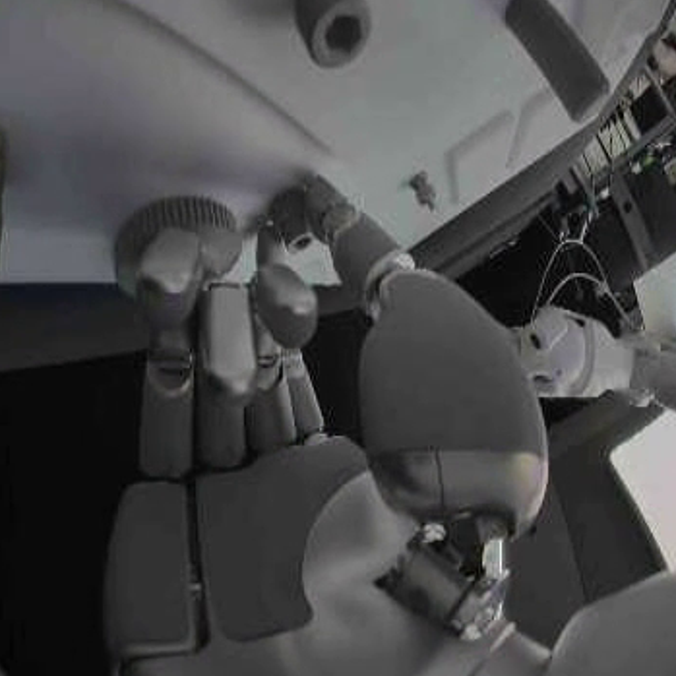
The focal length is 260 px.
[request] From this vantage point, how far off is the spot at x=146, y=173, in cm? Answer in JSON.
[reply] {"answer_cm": 6.5}
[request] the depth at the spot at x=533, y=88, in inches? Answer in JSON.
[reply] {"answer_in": 4.0}
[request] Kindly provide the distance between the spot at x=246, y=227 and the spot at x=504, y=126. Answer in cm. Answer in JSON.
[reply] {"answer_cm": 17.1}
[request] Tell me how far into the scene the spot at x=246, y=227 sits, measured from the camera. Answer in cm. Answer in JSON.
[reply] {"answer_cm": 12.4}
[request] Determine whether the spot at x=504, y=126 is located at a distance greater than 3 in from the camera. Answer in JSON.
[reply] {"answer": true}
